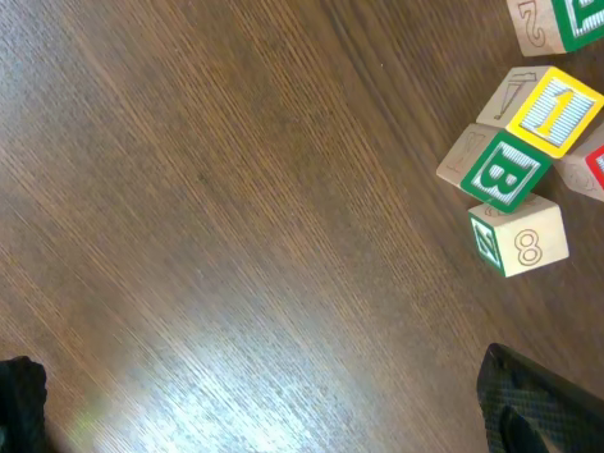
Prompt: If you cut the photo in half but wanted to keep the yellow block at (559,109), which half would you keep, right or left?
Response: Right.

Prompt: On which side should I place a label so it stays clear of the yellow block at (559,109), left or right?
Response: Left.

